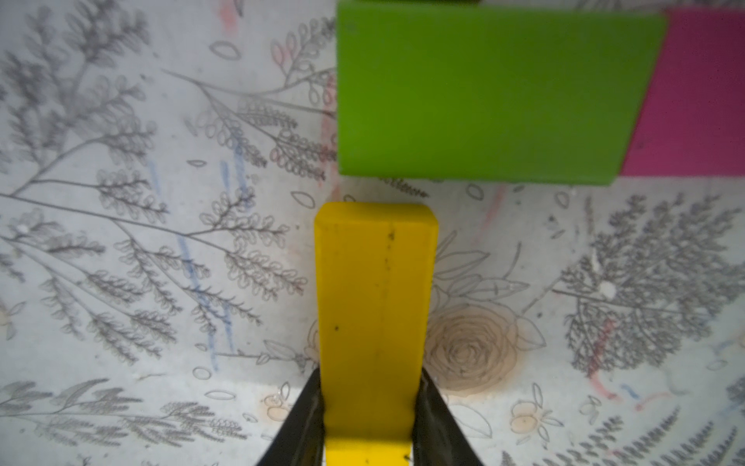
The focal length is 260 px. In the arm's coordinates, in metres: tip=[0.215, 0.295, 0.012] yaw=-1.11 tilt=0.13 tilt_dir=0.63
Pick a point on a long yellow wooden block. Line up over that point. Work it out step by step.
Long yellow wooden block: pixel (384, 331)
Spot straight below the gripper: (370, 382)
Offset right in the image ~ 0.003 m
Offset up in the image ~ 0.032 m
Image right, in the arm's axes = (cos(yaw), sin(yaw)) = (cos(-1.11), sin(-1.11)) = (0.445, -0.896)
Image up, in the arm's axes = (-sin(yaw), cos(yaw)) = (0.896, 0.445)
Move = offset right * image right + offset up * image up = 0.003 * (0.445, -0.896) + 0.032 * (0.896, 0.445) = (0.030, 0.012) m
Goal = tip + move = (0.215, 0.295) + (0.030, 0.012) = (0.245, 0.307) m
Length of the move = sqrt(0.030**2 + 0.012**2) = 0.032 m
Lined up before the move (within 0.02 m)? 0.032 >= 0.02, so no
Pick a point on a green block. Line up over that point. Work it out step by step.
Green block: pixel (541, 62)
Spot straight below the gripper: (370, 382)
Offset right in the image ~ 0.032 m
Offset up in the image ~ 0.091 m
Image right, in the arm's axes = (cos(yaw), sin(yaw)) = (cos(-1.11), sin(-1.11)) = (0.445, -0.896)
Image up, in the arm's axes = (-sin(yaw), cos(yaw)) = (0.896, 0.445)
Move = offset right * image right + offset up * image up = 0.032 * (0.445, -0.896) + 0.091 * (0.896, 0.445) = (0.096, 0.012) m
Goal = tip + move = (0.215, 0.295) + (0.096, 0.012) = (0.311, 0.307) m
Length of the move = sqrt(0.096**2 + 0.012**2) = 0.097 m
Lined up before the move (within 0.02 m)? 0.097 >= 0.02, so no
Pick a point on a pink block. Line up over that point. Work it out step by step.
Pink block: pixel (671, 139)
Spot straight below the gripper: (370, 382)
Offset right in the image ~ 0.062 m
Offset up in the image ~ 0.078 m
Image right, in the arm's axes = (cos(yaw), sin(yaw)) = (cos(-1.11), sin(-1.11)) = (0.445, -0.896)
Image up, in the arm's axes = (-sin(yaw), cos(yaw)) = (0.896, 0.445)
Move = offset right * image right + offset up * image up = 0.062 * (0.445, -0.896) + 0.078 * (0.896, 0.445) = (0.097, -0.021) m
Goal = tip + move = (0.215, 0.295) + (0.097, -0.021) = (0.312, 0.274) m
Length of the move = sqrt(0.097**2 + (-0.021)**2) = 0.099 m
Lined up before the move (within 0.02 m)? 0.099 >= 0.02, so no
